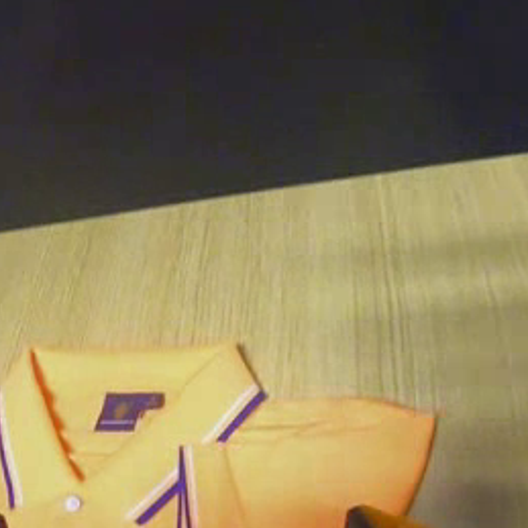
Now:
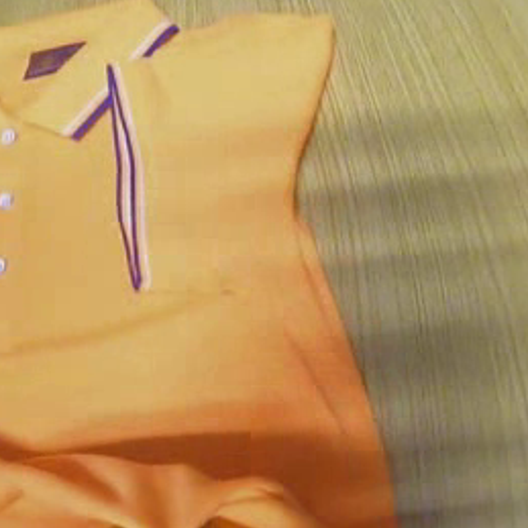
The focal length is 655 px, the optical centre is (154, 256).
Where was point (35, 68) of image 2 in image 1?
[109, 416]
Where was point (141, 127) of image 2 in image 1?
[206, 526]
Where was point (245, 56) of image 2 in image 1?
[330, 441]
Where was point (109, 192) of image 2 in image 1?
out of view
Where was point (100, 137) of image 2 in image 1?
out of view
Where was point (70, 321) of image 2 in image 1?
out of view
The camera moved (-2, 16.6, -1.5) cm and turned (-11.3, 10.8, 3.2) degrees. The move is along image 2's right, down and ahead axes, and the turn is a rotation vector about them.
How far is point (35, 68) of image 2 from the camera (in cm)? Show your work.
In image 1: (109, 416)
Lens distortion: too large to triangulate
Depth by eye ≈ 40.0 cm
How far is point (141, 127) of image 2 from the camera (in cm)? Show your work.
In image 1: (206, 526)
Lens distortion: too large to triangulate
Depth by eye ≈ 34.3 cm
